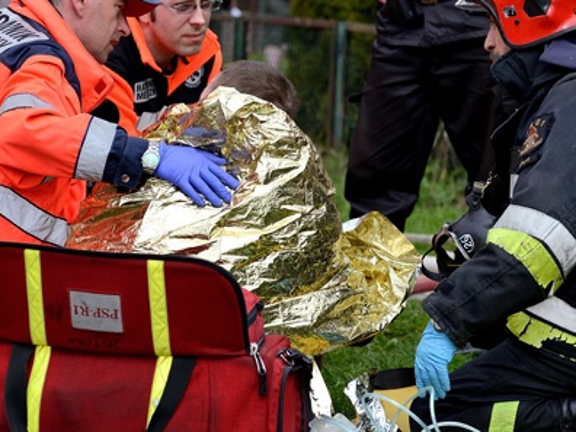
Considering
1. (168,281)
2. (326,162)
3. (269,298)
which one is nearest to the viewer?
(168,281)

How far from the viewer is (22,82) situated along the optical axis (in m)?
7.55

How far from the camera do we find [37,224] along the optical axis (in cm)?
787

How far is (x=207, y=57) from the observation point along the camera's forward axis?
32.4ft

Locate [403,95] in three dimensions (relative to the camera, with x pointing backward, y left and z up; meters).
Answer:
(-10.84, -0.45, 0.47)

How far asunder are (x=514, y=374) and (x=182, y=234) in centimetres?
99

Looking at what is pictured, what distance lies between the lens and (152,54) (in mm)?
9473

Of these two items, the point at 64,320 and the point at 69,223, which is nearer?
the point at 64,320

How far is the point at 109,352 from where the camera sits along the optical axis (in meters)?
6.61

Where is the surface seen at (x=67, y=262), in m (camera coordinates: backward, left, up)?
(-6.53, 0.52, -0.11)

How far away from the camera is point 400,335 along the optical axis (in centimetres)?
1072

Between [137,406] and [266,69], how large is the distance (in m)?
2.70

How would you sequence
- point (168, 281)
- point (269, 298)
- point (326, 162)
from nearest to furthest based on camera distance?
point (168, 281) < point (269, 298) < point (326, 162)

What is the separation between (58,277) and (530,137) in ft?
4.47

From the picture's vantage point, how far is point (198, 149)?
7893mm

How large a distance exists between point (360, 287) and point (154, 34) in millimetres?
1290

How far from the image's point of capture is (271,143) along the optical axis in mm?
7832

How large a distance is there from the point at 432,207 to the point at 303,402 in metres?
9.45

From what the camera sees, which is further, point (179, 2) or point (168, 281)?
point (179, 2)

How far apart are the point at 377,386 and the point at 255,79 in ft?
3.89

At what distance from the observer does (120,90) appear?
8.68m

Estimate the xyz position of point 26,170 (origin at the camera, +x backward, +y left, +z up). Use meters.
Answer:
(-7.49, 0.71, 0.12)

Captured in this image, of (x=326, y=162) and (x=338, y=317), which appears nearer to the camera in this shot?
(x=338, y=317)
